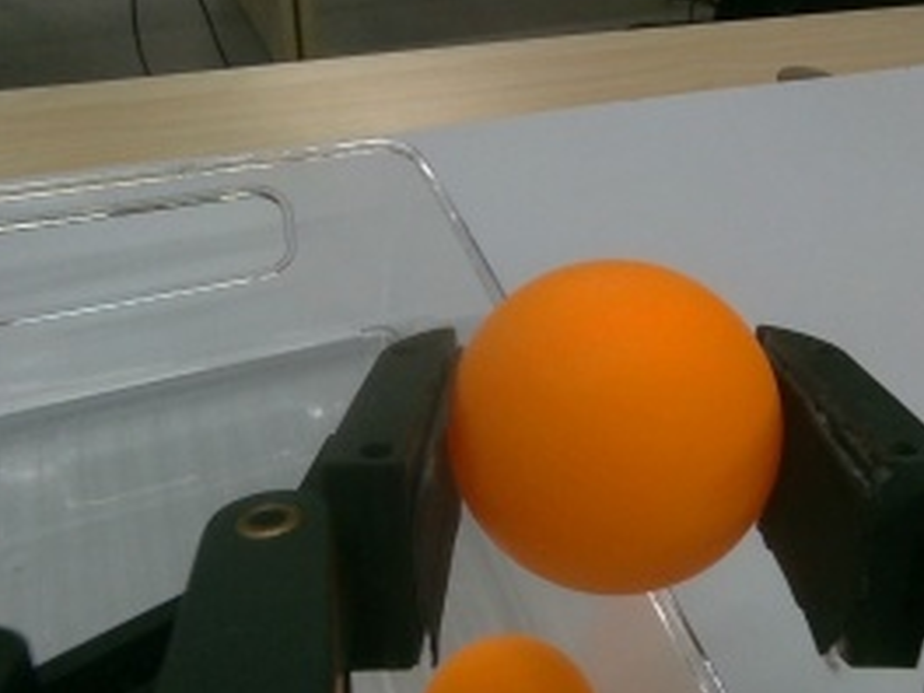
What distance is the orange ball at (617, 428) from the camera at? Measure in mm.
Roughly 71 mm from the viewpoint.
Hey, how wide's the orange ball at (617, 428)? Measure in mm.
Just about 35 mm.
